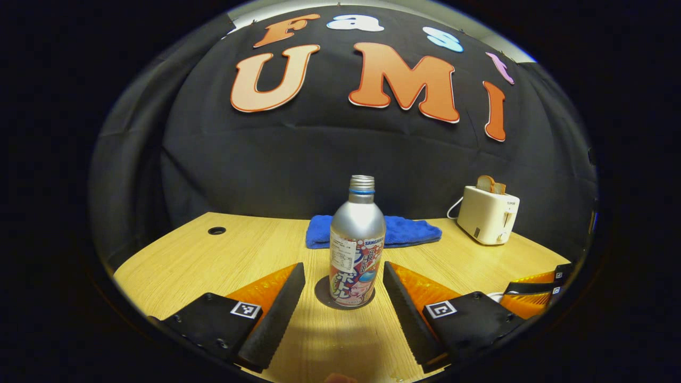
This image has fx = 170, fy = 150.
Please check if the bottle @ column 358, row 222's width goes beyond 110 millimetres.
no
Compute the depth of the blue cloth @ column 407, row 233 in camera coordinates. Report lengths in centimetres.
38.5 centimetres
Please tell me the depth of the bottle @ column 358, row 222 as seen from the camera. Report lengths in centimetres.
15.5 centimetres
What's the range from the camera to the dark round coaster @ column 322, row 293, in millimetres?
207 millimetres
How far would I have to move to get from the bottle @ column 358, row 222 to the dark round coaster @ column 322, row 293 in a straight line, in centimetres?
14.8 centimetres
